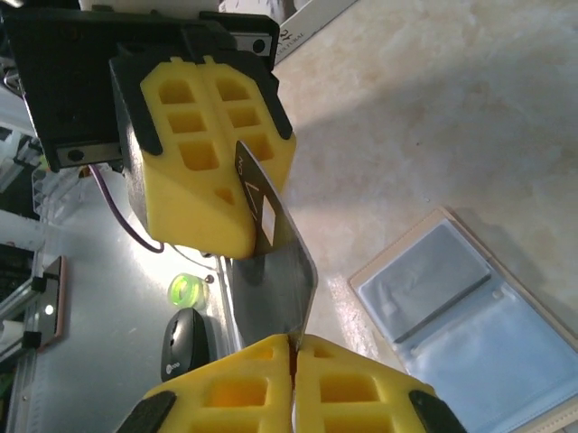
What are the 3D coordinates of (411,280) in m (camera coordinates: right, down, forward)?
(0.100, 0.049, 0.289)

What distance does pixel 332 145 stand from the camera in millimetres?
390

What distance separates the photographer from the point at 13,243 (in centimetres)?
77.2

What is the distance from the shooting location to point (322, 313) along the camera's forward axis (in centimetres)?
32.8

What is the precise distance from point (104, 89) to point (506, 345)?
269 mm

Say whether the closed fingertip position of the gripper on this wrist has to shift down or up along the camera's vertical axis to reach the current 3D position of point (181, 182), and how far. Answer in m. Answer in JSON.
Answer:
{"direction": "up", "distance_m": 0.046}

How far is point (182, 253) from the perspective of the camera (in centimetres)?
47.3

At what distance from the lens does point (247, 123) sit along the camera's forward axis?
121mm

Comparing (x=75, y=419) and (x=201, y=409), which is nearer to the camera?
(x=201, y=409)

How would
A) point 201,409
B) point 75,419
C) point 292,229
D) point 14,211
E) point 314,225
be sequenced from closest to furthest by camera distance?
point 201,409 → point 292,229 → point 314,225 → point 75,419 → point 14,211

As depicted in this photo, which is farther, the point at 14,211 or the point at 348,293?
the point at 14,211

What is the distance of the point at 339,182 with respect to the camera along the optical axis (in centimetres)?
36.8

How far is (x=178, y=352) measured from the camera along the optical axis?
378 mm

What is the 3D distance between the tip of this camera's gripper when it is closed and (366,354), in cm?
22.1

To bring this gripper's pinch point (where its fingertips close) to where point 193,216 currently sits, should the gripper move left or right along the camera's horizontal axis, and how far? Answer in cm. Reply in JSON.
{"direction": "left", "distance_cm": 2.9}

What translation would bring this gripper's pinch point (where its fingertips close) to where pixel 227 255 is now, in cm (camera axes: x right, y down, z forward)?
(-2.0, -2.4, 1.8)

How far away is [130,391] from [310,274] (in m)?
0.474

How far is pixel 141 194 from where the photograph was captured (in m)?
0.110

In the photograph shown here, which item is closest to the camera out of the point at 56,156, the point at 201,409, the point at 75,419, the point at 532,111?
the point at 201,409

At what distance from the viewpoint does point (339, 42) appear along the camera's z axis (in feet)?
1.442

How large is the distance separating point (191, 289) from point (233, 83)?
1.162 ft

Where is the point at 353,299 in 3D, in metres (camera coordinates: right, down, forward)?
(0.057, 0.070, 0.316)

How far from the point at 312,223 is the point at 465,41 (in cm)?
23.0

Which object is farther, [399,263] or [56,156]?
[399,263]

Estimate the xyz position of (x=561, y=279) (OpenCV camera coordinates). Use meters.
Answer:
(0.181, 0.039, 0.233)

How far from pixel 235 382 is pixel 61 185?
93.7 centimetres

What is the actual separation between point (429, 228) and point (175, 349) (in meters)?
0.288
